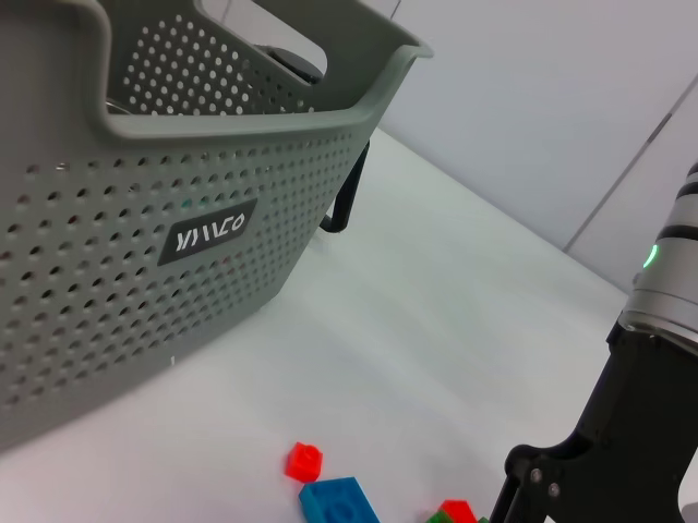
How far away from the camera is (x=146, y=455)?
11.90 inches

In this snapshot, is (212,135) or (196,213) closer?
(212,135)

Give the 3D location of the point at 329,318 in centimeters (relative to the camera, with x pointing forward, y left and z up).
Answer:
(47.0, 0.8, -3.8)

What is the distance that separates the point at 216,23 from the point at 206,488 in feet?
1.026

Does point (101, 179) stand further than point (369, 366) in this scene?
No

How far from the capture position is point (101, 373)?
11.17 inches

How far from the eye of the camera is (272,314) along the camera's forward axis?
440 mm

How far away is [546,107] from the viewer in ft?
2.886

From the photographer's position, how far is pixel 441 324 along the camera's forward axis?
0.548 meters

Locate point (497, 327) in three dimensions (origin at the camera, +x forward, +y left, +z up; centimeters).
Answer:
(59.9, -14.1, -5.5)

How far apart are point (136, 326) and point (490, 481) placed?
9.55 inches

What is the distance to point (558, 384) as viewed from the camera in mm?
565

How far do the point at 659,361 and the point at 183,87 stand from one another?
14.23 inches

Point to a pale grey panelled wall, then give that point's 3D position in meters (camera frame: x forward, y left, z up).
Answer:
(567, 98), at (0.867, -0.292, 0.217)

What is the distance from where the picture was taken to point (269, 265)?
1.243 ft

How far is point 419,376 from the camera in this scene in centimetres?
46.5

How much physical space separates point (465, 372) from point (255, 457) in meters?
0.219

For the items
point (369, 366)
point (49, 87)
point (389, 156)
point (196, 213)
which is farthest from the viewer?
point (389, 156)
